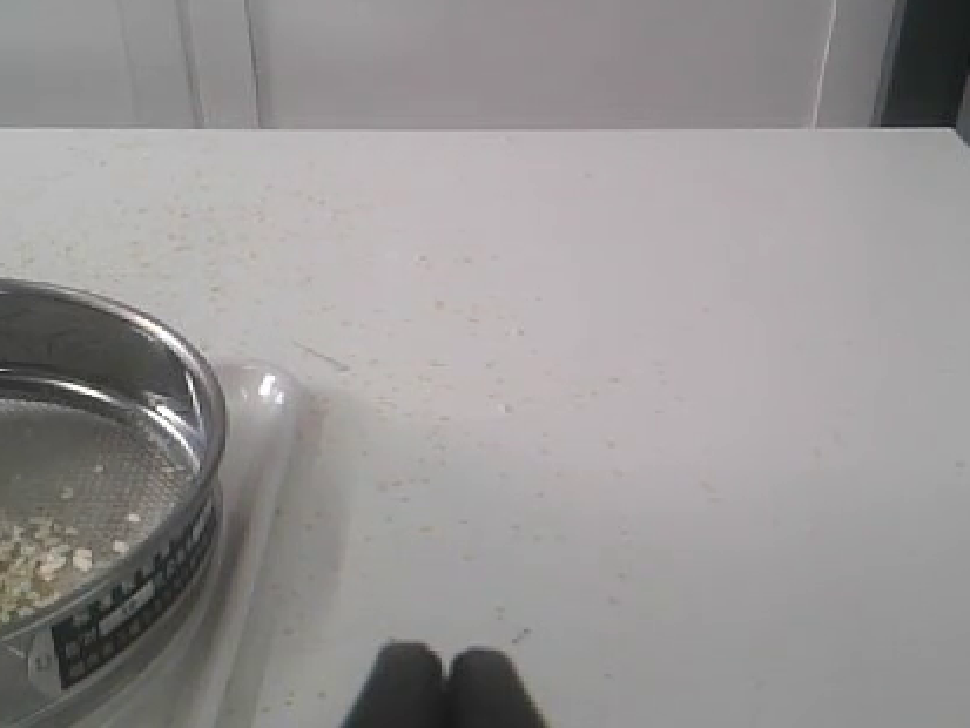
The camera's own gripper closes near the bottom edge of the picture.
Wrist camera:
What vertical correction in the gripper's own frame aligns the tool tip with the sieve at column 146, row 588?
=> Down 0.094 m.
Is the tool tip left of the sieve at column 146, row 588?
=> Nope.
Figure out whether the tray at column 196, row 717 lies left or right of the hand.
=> Left.
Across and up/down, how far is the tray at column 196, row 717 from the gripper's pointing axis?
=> Left 0.070 m, down 0.129 m.
